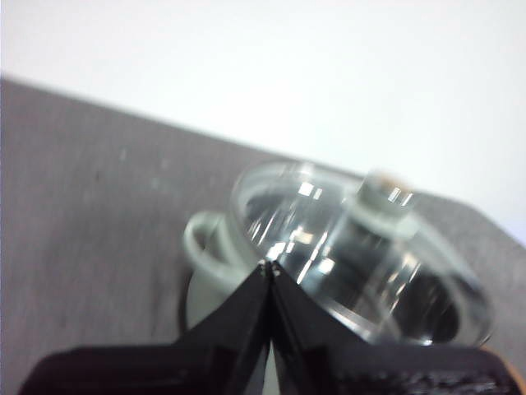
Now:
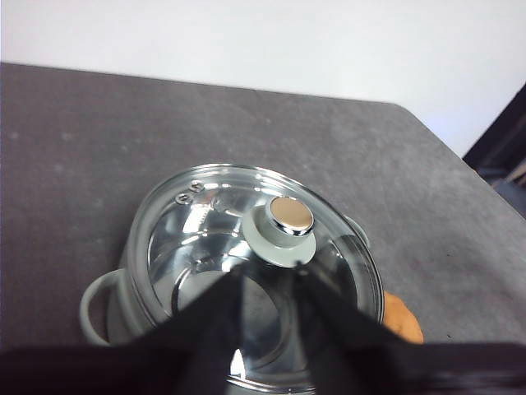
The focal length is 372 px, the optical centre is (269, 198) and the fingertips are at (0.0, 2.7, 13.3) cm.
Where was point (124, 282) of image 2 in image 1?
[225, 225]
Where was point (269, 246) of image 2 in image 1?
[374, 212]
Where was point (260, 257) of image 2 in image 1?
[362, 225]
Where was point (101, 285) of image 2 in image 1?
[202, 226]
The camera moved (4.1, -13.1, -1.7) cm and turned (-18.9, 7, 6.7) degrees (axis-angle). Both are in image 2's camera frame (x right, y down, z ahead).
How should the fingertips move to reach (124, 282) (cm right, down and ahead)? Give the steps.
Same point in image 1: (225, 225)
Lens distortion: small
Corrected for the turn = (225, 225) rotated by (18.9, -7, -6.7) degrees = (172, 108)
Disparity in y = 108 - 282 = -174 px
Pixels from centre = 108 - 198 = -90 px
Depth = (focal length · move down - pixels from centre · move ahead) / disparity = (372 · (-13.1) - (-90) · (-1.7)) / (-174) = (-4873.2 - 153) / (-174) = -5026.2 / (-174) = 28.9 cm
Right of the camera = (x - centre x) · depth / focal length = (124 - 269) · 28.9 / 372 = -11.3 cm
Down from the camera = (y - centre y) · depth / focal length = (282 - 198) · 28.9 / 372 = 6.5 cm
From the fingertips = (right, down, depth) - fingertips = (-11.3, 6.5, 28.9) - (0.0, 2.7, 13.3) = (-11.3, 3.8, 15.6) cm
Is that point where the fingertips would close? no
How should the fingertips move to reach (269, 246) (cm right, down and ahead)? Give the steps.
Same point in image 1: (374, 212)
Lens distortion: small
Corrected for the turn = (374, 212) rotated by (18.9, -7, -6.7) degrees = (323, 77)
Disparity in y = 77 - 246 = -169 px
Pixels from centre = 77 - 198 = -121 px
Depth = (focal length · move down - pixels from centre · move ahead) / disparity = (372 · (-13.1) - (-121) · (-1.7)) / (-169) = (-4873.2 - 205.7) / (-169) = -5078.9 / (-169) = 30.1 cm
Right of the camera = (x - centre x) · depth / focal length = (269 - 269) · 30.1 / 372 = 0.0 cm
Down from the camera = (y - centre y) · depth / focal length = (246 - 198) · 30.1 / 372 = 3.9 cm
From the fingertips = (right, down, depth) - fingertips = (0.0, 3.9, 30.1) - (0.0, 2.7, 13.3) = (0.0, 1.2, 16.8) cm
Is that point where the fingertips would close? no
